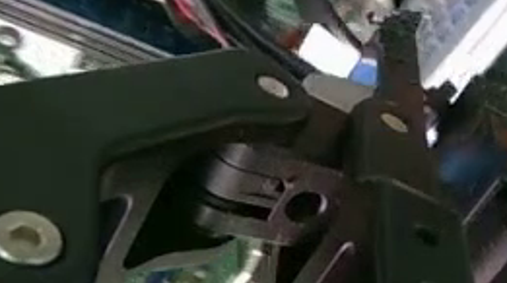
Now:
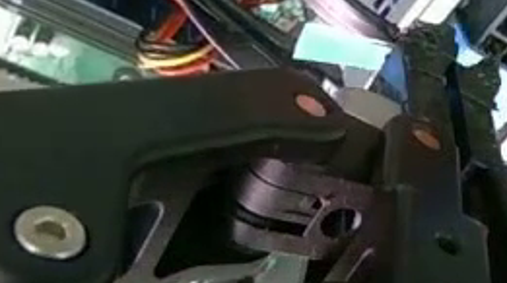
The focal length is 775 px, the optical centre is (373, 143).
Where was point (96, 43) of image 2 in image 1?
hidden
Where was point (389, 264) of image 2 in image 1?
on the gripper
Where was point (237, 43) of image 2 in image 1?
hidden
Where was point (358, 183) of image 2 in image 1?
moved
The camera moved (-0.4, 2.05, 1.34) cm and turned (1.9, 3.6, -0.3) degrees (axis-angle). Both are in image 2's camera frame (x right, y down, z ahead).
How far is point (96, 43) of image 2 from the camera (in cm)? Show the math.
Match in image 1: hidden, so can't triangulate
Depth ≈ 30.5 cm
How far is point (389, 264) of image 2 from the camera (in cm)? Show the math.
Match in image 1: it moves with the camera, so can't triangulate
Depth ≈ 8.5 cm
